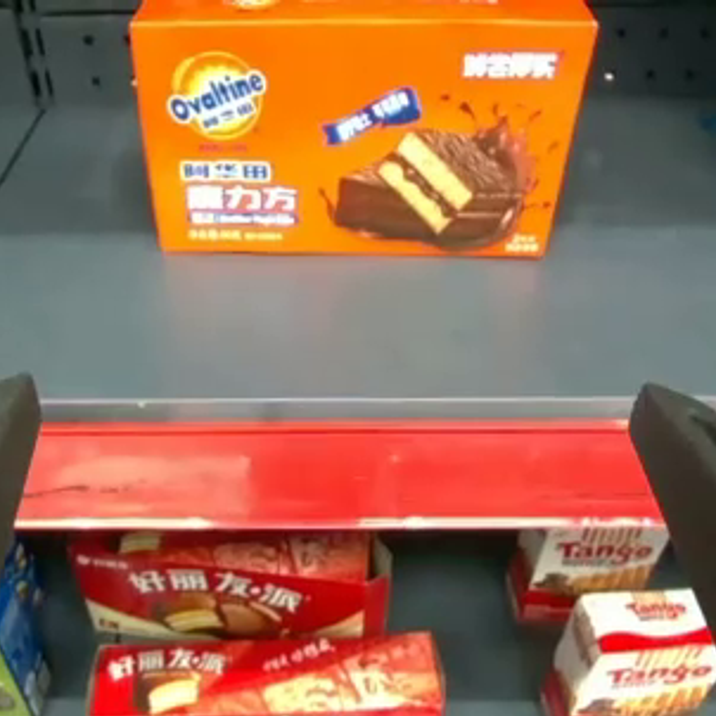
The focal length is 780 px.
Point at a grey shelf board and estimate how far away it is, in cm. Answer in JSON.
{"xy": [150, 333], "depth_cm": 32.1}
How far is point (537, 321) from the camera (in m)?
0.321
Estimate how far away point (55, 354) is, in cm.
31.0
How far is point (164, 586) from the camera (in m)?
0.578
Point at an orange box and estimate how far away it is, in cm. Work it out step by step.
Location: (361, 119)
Edges: (143, 128), (572, 128)
Size in pixels = 572 - 143 = 429 px
Actual size ≈ 18.4 cm
Depth = focal length * actual size / size in pixels = 780 * 18.4 / 429 = 33.5 cm
